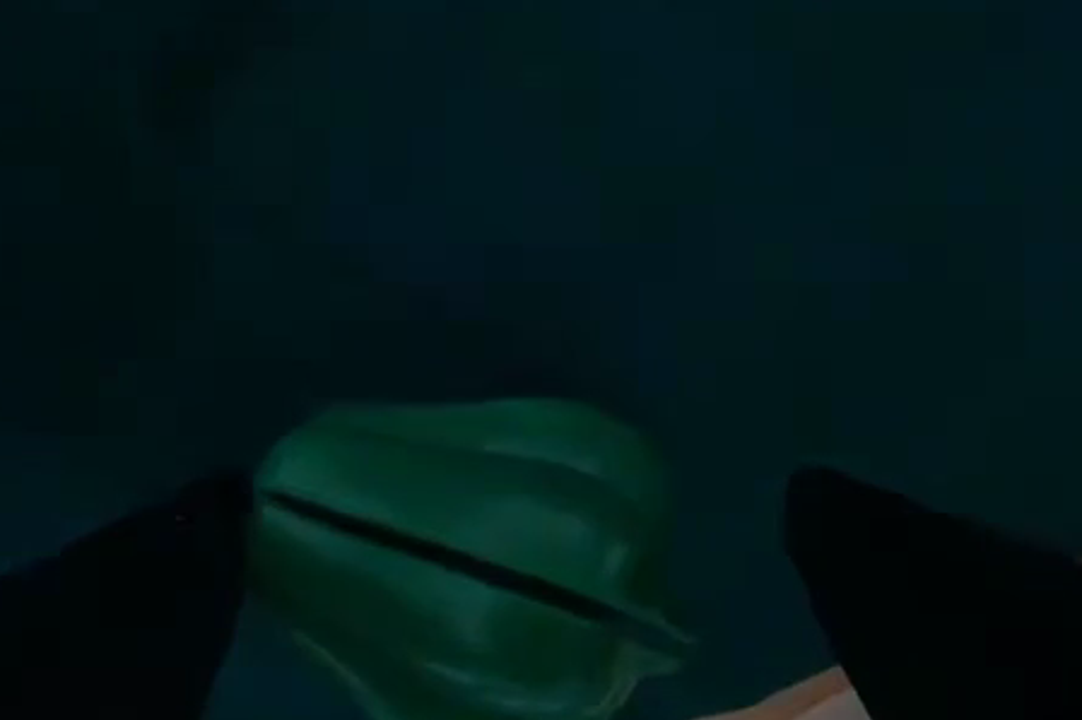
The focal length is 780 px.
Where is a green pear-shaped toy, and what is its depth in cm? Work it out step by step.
Position in the image: (490, 677)
Opposite edges: (277, 609), (660, 593)
Size in the image = sqrt((660 - 277)**2 + (609 - 593)**2) = 383 px
Actual size ~ 4.6 cm
Depth = focal length * actual size / size in the image = 780 * 4.6 / 383 = 9.4 cm
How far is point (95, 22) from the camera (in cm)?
8.1
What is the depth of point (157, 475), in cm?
11.0
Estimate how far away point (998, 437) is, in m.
0.114
